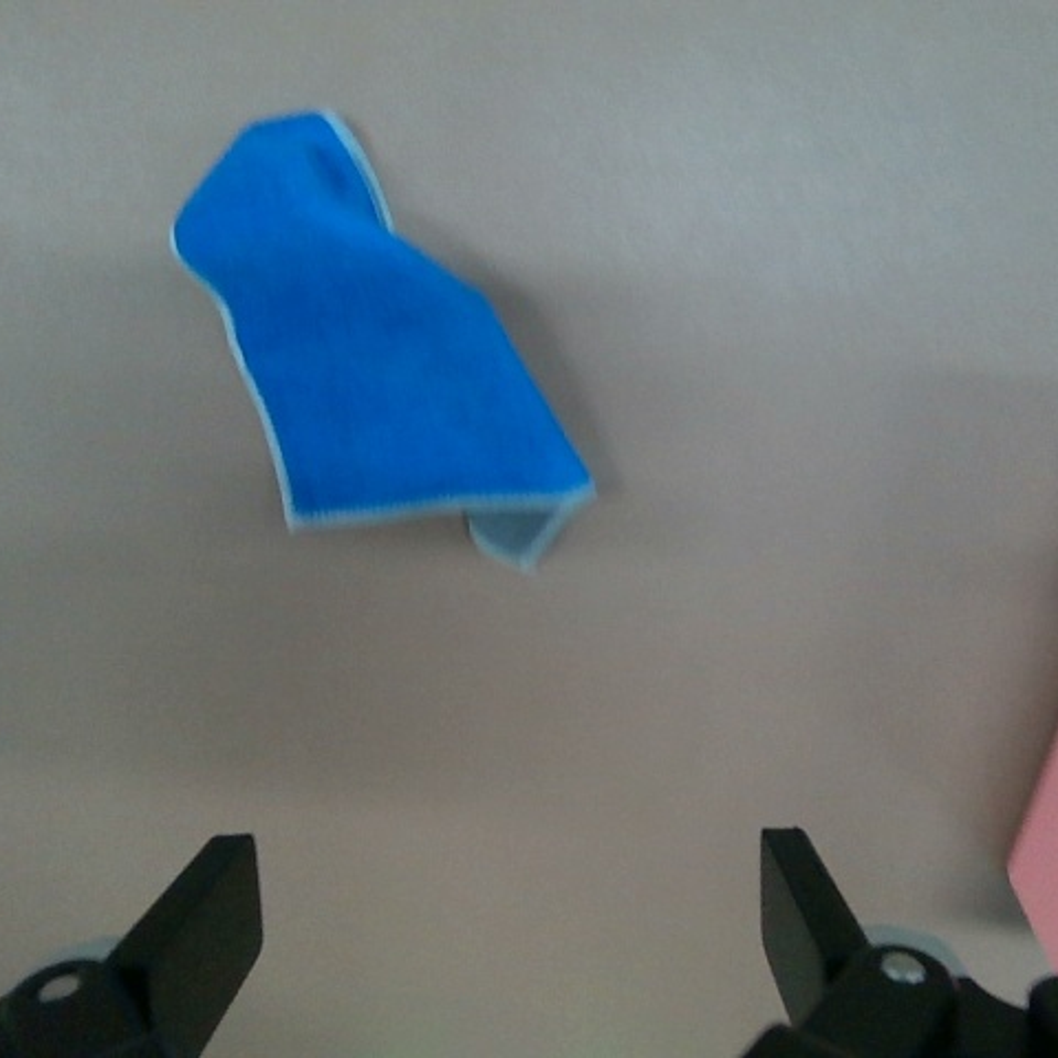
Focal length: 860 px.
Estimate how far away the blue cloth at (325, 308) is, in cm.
39.4
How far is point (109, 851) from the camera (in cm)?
52.7
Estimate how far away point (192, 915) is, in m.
0.122
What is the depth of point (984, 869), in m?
0.506
